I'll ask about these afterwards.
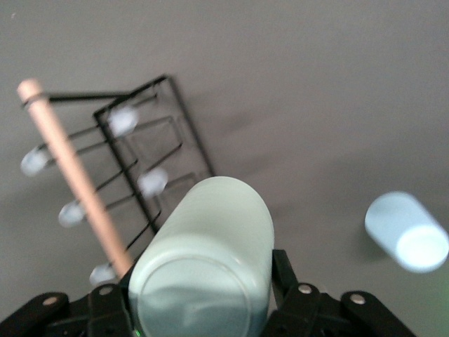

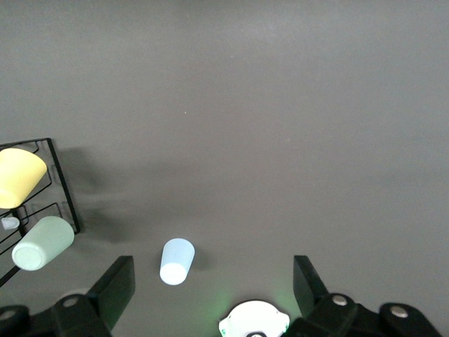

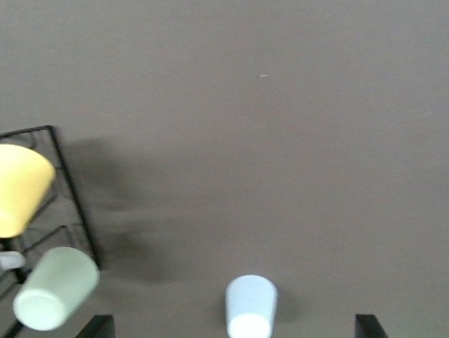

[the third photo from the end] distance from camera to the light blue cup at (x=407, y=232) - 30.6cm
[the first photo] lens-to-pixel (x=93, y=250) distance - 47.0cm
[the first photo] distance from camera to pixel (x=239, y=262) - 10.9cm
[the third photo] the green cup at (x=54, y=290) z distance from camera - 47.9cm
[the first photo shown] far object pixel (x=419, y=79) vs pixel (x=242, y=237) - Pixel (x=419, y=79)
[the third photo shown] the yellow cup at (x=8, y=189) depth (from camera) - 44.1cm
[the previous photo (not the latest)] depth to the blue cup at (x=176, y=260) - 58.1cm
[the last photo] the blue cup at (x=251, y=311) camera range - 55.3cm
